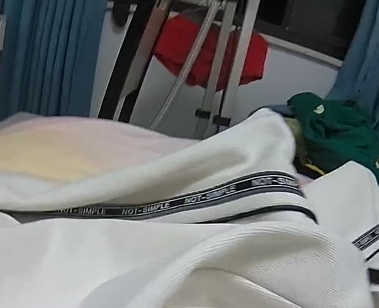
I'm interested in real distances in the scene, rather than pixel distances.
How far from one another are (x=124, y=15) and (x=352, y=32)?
116.8cm

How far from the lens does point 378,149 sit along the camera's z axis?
4.987 feet

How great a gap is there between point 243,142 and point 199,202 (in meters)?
0.06

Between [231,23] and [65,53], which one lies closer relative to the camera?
[231,23]

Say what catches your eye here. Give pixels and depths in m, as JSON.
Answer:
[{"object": "garment", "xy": [53, 278], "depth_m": 0.197}]

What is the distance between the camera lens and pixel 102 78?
1.98 m

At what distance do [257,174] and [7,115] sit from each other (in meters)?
1.99

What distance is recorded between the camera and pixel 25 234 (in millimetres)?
212

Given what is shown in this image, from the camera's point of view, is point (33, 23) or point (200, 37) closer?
point (200, 37)

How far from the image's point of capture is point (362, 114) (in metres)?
1.61

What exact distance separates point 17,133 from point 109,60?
153.0 cm

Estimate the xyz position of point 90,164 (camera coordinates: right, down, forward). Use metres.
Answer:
(-0.118, 0.010, 0.459)

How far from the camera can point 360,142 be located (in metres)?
1.44

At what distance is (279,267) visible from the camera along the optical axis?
0.22 m

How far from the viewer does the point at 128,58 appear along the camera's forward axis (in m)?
1.07

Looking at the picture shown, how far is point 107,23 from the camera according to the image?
6.231ft

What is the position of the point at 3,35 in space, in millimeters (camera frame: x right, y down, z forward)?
(-918, -651, 1787)

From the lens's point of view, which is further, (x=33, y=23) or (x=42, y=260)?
(x=33, y=23)
